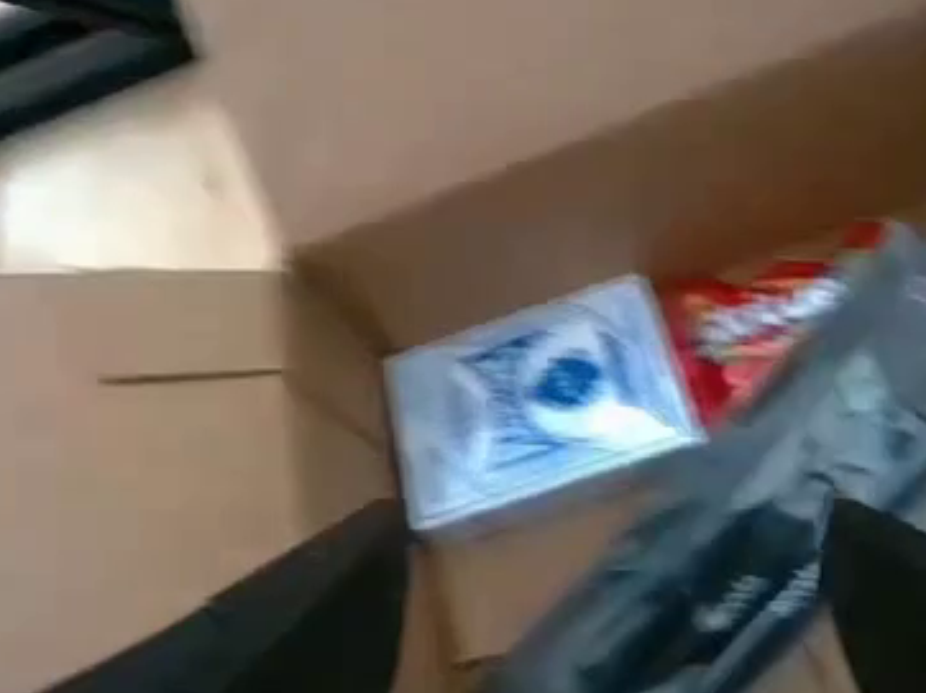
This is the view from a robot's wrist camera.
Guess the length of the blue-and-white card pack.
94 millimetres
